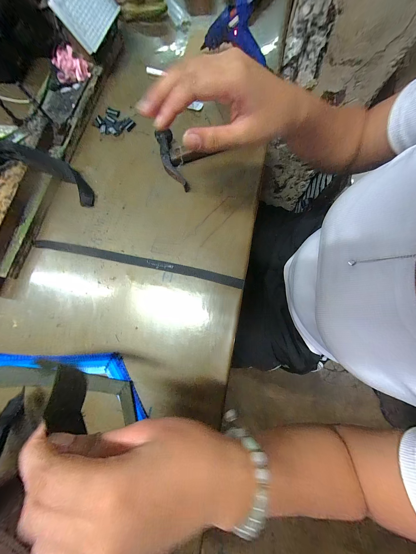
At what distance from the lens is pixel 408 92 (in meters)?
0.214

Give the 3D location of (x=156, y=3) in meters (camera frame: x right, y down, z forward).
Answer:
(-0.115, -0.614, 0.420)

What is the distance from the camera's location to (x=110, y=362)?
0.287 m

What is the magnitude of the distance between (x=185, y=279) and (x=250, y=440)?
8.62 inches

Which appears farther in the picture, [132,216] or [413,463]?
[132,216]

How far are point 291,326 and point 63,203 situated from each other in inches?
19.92

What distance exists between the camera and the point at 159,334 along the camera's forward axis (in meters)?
0.298

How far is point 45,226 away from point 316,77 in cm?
60.7

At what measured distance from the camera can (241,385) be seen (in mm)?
983

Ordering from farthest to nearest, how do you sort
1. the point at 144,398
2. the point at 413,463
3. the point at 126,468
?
the point at 144,398, the point at 413,463, the point at 126,468

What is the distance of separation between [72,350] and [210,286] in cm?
24.2

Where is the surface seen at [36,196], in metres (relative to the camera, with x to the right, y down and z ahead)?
(-0.306, -0.143, 0.333)

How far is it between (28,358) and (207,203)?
1.264ft

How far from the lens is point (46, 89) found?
1.254 ft

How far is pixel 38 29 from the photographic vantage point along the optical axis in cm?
41.0

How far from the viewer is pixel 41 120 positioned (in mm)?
336

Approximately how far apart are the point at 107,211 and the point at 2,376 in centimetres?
30.4

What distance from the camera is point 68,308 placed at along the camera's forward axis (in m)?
0.312

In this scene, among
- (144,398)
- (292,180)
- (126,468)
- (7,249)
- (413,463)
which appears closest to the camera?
(126,468)

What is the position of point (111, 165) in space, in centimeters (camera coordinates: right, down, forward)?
(-19.1, -22.0, 37.0)

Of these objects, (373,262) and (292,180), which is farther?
(292,180)

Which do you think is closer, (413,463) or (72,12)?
(413,463)

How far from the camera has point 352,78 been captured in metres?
0.369
